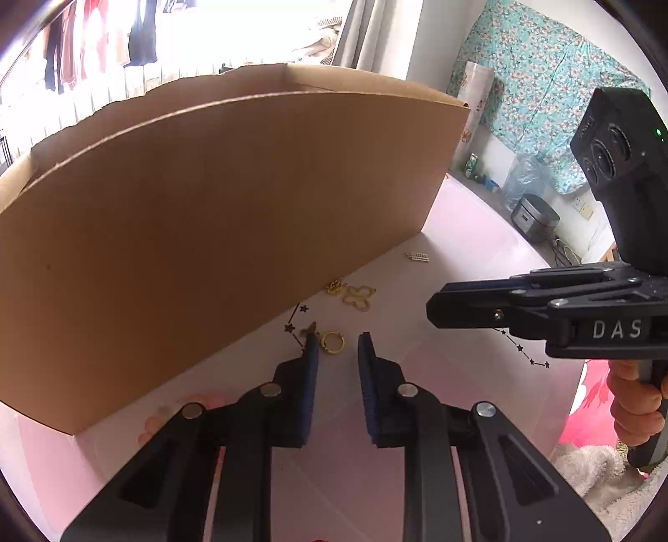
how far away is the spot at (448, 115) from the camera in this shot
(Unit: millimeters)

105 mm

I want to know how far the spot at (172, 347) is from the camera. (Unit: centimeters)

8.9 cm

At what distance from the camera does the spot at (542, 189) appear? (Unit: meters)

1.017 m

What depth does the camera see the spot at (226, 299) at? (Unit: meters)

0.094 m

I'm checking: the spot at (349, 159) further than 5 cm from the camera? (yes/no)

yes

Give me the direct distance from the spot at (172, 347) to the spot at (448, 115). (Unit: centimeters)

17.1 cm

